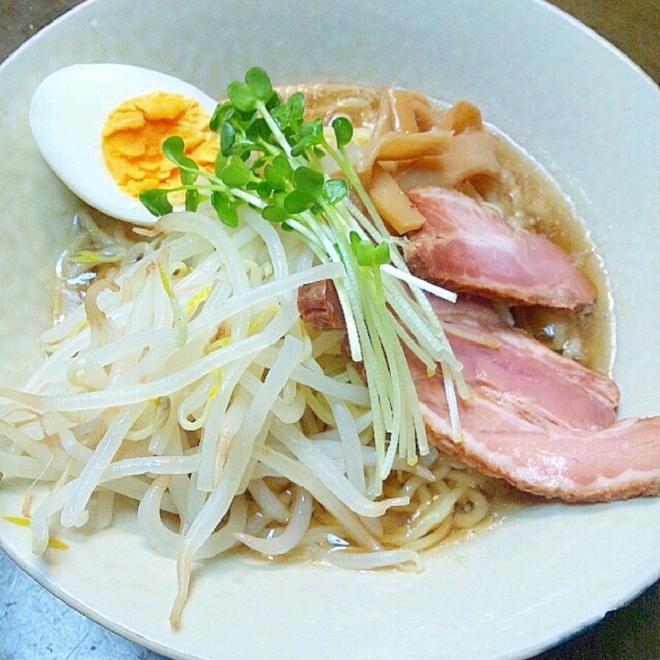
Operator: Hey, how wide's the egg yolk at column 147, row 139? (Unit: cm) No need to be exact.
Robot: The egg yolk at column 147, row 139 measures 3 centimetres across.
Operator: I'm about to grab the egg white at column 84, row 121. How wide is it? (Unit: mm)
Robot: The egg white at column 84, row 121 measures 38 millimetres across.
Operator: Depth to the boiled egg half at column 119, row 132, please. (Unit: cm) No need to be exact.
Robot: The camera is separated from the boiled egg half at column 119, row 132 by 29 centimetres.
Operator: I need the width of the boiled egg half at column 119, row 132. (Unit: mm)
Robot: Edge to edge, the boiled egg half at column 119, row 132 spans 42 millimetres.
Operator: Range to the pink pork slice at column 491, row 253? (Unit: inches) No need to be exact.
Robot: The depth of the pink pork slice at column 491, row 253 is 11 inches.
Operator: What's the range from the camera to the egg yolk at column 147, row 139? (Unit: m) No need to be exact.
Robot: The distance between the lens and the egg yolk at column 147, row 139 is 0.29 metres.
